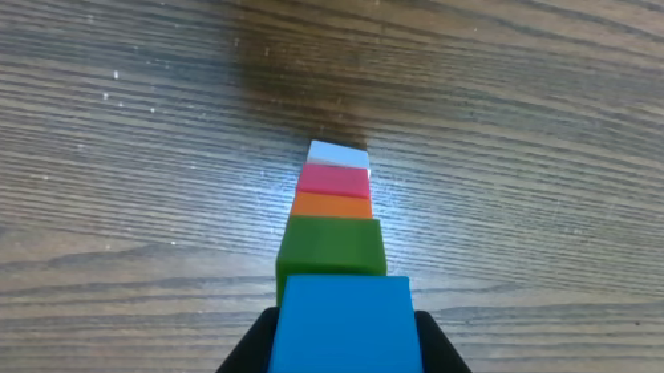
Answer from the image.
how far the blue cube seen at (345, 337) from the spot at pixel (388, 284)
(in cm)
1.6 cm
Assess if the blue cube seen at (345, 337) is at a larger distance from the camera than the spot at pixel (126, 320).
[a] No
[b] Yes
a
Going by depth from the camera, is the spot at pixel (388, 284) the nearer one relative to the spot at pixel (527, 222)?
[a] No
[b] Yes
b
